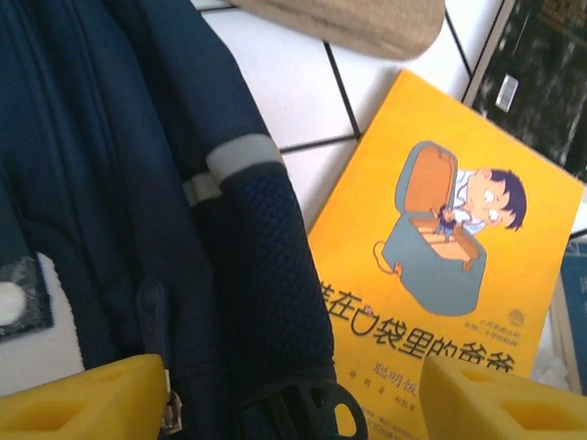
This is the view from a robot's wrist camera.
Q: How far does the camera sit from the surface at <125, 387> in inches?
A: 2.9
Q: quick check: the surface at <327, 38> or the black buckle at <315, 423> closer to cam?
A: black buckle at <315, 423>
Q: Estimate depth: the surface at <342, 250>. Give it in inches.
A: 8.5
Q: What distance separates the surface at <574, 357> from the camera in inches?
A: 9.3
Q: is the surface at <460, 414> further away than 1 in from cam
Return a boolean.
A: True
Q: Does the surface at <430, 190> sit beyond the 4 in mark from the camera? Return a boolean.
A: True
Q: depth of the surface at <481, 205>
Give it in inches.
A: 9.5
